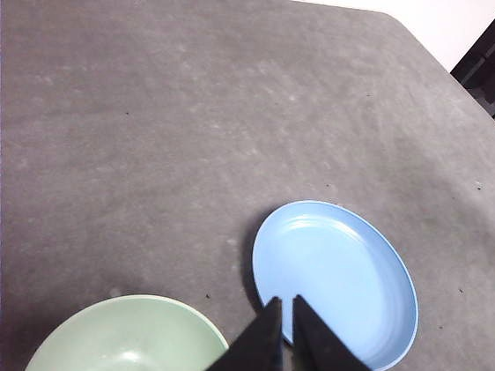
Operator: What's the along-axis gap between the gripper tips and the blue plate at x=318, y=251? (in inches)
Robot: 12.3 in
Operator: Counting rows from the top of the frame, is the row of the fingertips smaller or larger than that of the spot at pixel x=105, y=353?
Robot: smaller
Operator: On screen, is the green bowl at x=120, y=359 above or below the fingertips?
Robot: below
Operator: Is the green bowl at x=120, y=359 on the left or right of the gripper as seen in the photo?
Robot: left
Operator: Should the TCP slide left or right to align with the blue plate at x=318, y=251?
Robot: right
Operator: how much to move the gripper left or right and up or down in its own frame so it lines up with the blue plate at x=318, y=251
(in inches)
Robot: 1.3 in right; 5.3 in down
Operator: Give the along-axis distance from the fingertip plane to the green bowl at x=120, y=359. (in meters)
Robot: 0.147 m
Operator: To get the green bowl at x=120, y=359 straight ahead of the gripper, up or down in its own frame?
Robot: down
